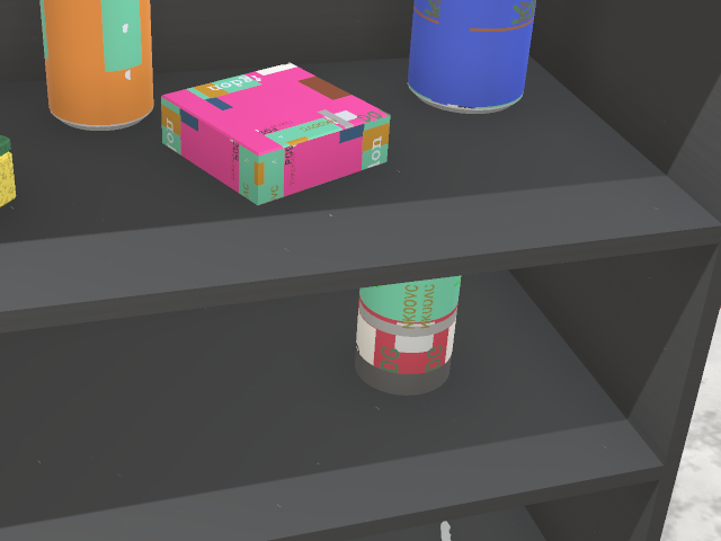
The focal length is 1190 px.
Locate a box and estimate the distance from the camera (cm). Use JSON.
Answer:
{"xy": [274, 131], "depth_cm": 55.3}

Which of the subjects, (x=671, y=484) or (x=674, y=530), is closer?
(x=671, y=484)

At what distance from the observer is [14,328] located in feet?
1.532

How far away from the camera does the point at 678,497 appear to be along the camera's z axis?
2.783 ft

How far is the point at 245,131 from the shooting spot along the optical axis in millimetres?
551

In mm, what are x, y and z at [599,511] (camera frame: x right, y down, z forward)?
(144, 145, 711)

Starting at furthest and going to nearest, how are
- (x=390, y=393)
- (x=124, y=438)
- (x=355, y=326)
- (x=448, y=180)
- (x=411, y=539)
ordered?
(x=411, y=539) → (x=355, y=326) → (x=390, y=393) → (x=124, y=438) → (x=448, y=180)

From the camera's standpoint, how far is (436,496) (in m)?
0.603

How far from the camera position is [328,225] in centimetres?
53.4

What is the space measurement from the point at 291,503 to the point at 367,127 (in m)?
0.190

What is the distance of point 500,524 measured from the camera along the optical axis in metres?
0.800

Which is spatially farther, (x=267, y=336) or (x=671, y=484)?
(x=267, y=336)

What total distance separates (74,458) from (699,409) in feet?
1.734

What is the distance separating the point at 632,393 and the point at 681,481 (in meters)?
0.238

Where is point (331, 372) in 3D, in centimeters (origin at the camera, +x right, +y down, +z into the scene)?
(-1.7, 5.9, 68.8)

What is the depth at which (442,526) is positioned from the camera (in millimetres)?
791

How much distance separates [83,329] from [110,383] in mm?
57

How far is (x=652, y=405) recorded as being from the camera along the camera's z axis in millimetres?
637
